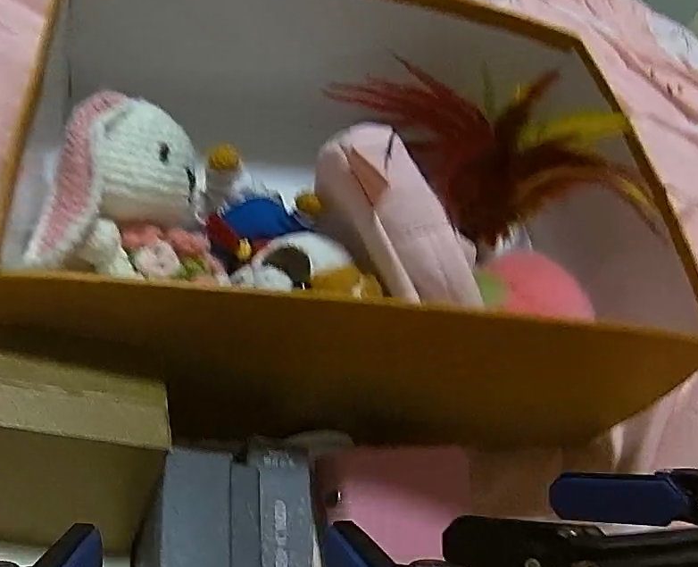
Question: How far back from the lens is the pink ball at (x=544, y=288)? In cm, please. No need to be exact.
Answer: Looks like 31 cm.

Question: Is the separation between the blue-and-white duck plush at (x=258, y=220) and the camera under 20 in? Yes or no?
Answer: yes

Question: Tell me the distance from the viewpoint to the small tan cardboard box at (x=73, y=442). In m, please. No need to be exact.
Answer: It's roughly 0.17 m from the lens.

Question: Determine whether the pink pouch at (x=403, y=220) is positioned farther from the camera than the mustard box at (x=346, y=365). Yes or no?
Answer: yes

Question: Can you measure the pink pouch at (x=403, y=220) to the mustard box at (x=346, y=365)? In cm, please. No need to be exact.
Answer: Close to 7 cm.

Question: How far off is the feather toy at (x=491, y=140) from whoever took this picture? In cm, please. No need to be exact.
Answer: 34 cm from the camera.

